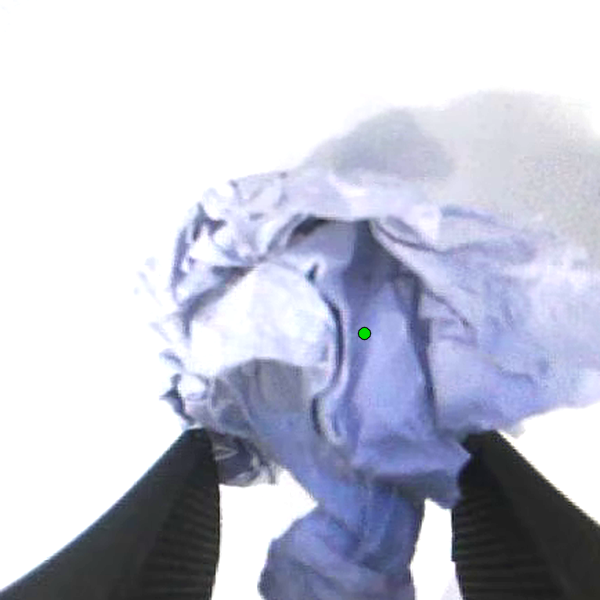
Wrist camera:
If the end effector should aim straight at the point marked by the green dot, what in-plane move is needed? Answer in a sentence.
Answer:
In the plane normal to the approach direction, the tool must move to align with the point marked by the green dot by 0.4 cm right and 3.1 cm up.
